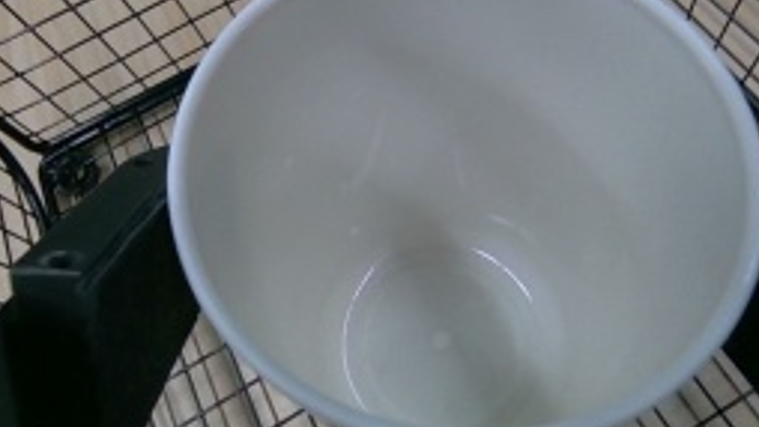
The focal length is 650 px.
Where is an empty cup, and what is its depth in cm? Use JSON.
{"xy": [464, 192], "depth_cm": 12.0}
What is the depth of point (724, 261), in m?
0.069
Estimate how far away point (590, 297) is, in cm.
10.1
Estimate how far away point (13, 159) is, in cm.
20.3
